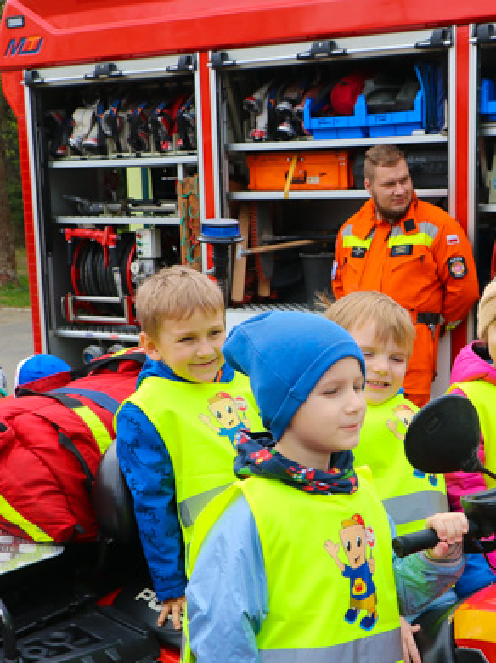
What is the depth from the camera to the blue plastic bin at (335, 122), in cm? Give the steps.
Edge pixels: (303, 119), (367, 119)
Actual size parallel to the image plane ≈ 34.7 cm
Size in the image = 367 − 303 = 64 px
Focal length ≈ 1100 px
Depth = focal length × actual size / size in the image = 1100 × 34.7 / 64 = 596.4 cm
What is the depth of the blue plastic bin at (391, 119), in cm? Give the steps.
Edge pixels: (366, 114), (424, 114)
Actual size parallel to the image plane ≈ 30.4 cm
Size in the image = 424 − 366 = 58 px
Depth = focal length × actual size / size in the image = 1100 × 30.4 / 58 = 576.6 cm
